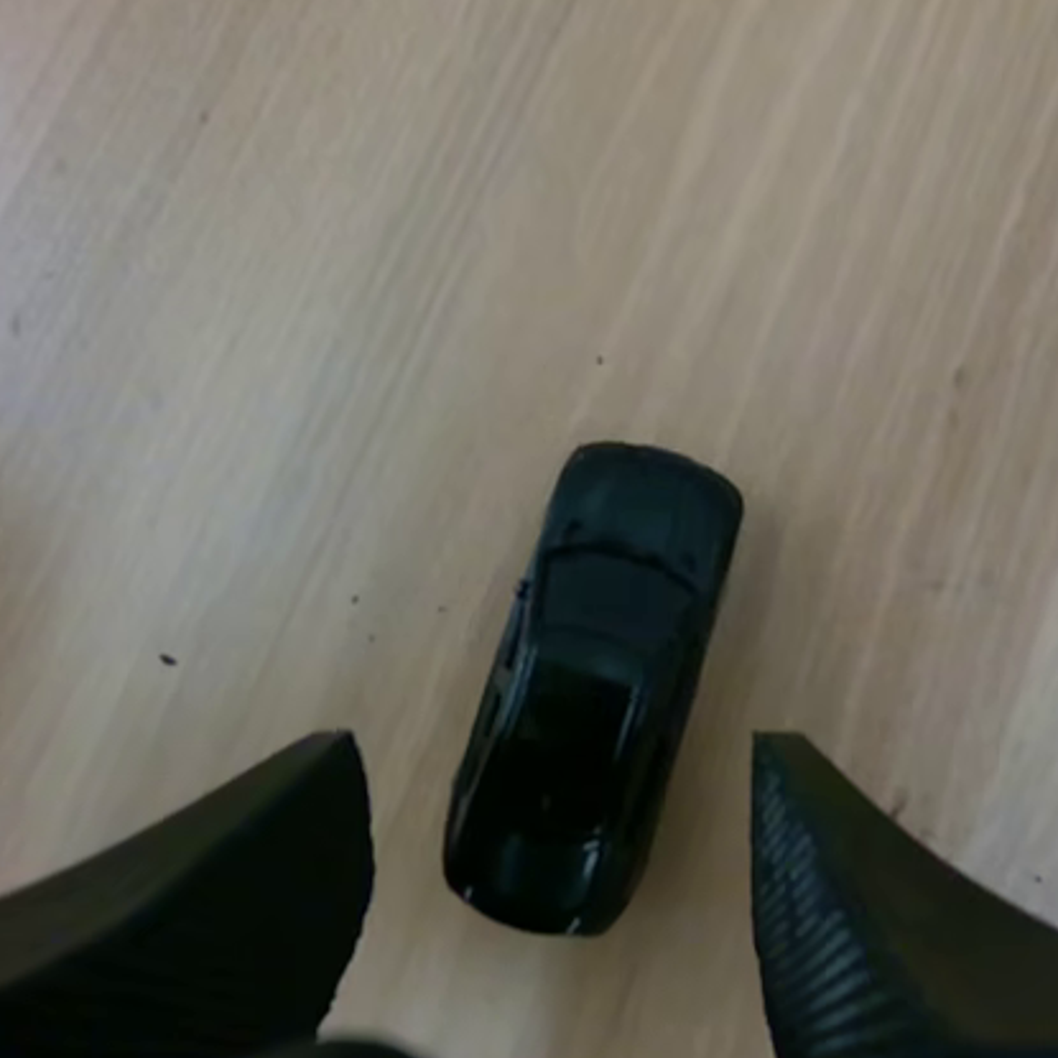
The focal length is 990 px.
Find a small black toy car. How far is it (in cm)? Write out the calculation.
Pixel: (597, 684)
Endpoints: (519, 929), (658, 449)
Apparent span = √((658 - 519)² + (929 - 449)²) = 500 px
Real span ≈ 6.8 cm
Depth = focal length · real span / apparent span = 990 · 6.8 / 500 = 13.5 cm
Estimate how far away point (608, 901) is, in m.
0.13
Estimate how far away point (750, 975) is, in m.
0.14
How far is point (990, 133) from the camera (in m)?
0.16
